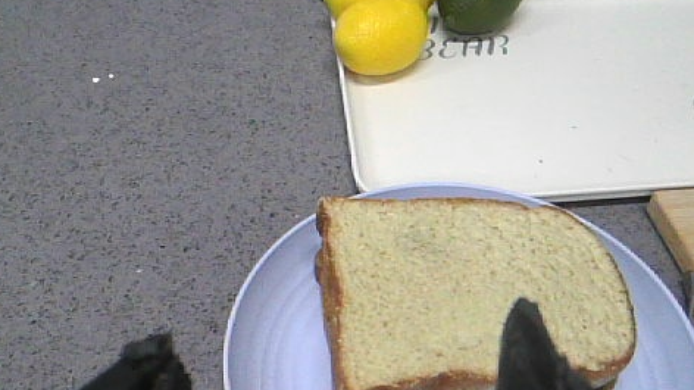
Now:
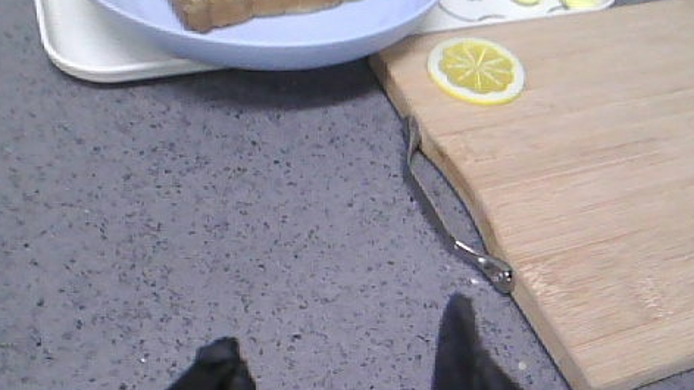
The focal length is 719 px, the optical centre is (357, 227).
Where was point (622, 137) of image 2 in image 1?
out of view
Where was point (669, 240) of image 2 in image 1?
out of view
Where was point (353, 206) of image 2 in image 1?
hidden
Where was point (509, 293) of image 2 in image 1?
out of view
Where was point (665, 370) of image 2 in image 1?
out of view
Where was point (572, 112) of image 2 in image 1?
out of view
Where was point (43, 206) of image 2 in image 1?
hidden
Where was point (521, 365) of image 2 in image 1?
out of view
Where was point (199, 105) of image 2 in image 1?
hidden
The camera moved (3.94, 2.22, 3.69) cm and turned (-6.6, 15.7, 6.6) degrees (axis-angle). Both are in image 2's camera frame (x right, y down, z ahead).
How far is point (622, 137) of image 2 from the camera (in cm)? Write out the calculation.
Match in image 1: out of view, so can't triangulate
Depth by eye ≈ 40.0 cm
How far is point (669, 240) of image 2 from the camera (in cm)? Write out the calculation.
Match in image 1: out of view, so can't triangulate
Depth by eye ≈ 35.4 cm
